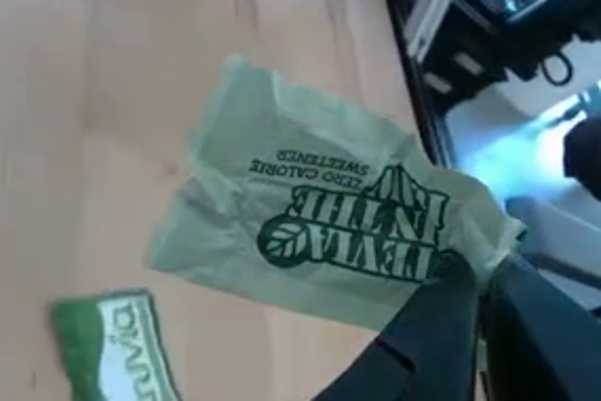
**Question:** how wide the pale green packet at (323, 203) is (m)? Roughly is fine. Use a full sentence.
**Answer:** The physical width of the pale green packet at (323, 203) comes out to 0.03 m.

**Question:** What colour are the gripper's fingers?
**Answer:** Black.

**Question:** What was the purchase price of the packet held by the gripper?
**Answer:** The photo cannot show its price.

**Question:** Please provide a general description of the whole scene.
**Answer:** A gripper holds a crumpled sweetener packet above a light wooden surface. Part of another packet, with green and white printing, lies on the surface at the lower left. Dark equipment and a pale, bluish area are visible in the upper right.

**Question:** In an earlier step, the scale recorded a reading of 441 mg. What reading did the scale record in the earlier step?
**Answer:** The scale recorded a reading of 441 mg.

